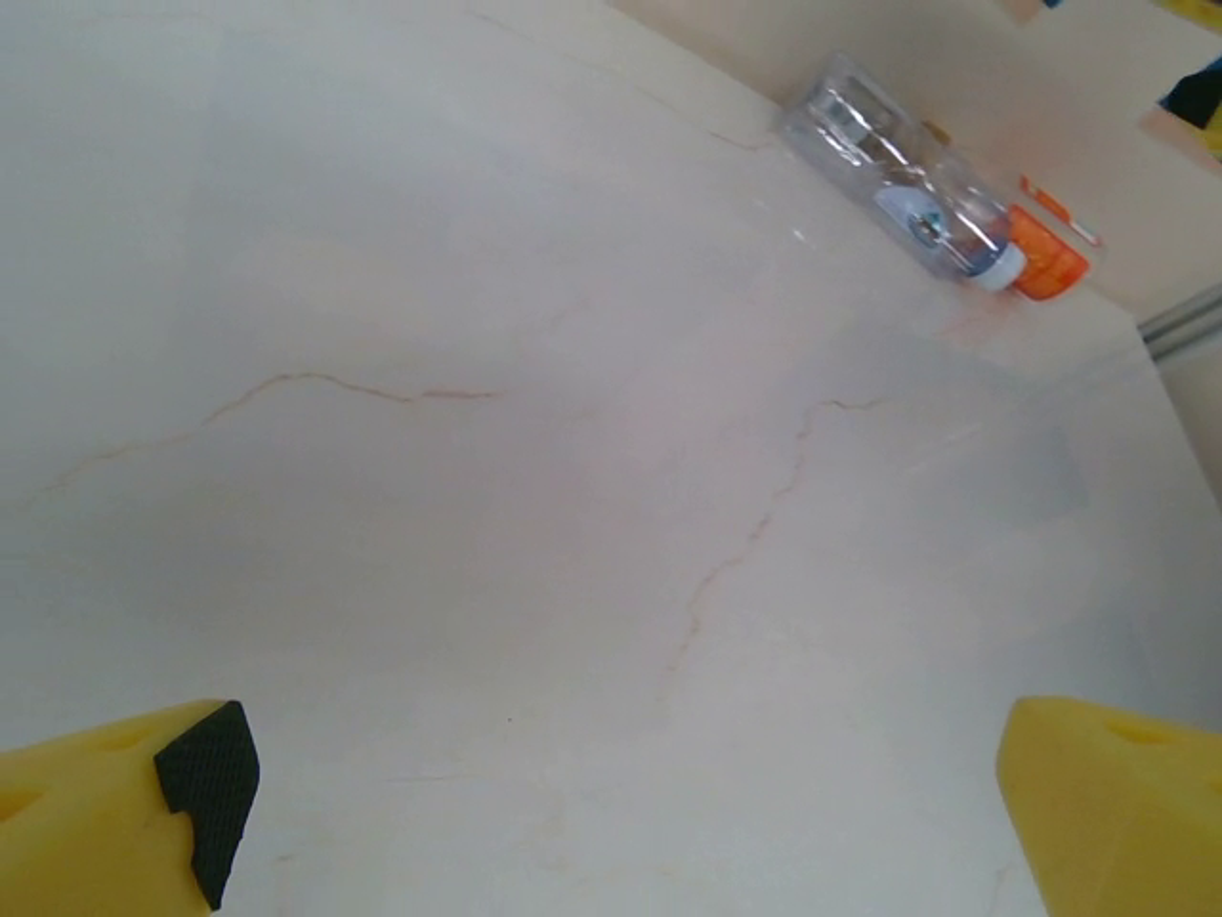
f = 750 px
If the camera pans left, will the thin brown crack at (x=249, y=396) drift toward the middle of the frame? yes
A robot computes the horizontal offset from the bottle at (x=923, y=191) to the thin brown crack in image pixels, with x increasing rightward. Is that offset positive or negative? negative
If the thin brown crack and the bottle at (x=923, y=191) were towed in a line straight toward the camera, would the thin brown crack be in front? yes
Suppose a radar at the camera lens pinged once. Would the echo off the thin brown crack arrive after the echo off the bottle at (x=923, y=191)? no
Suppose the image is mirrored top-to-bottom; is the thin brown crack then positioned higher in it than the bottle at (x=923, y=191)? yes
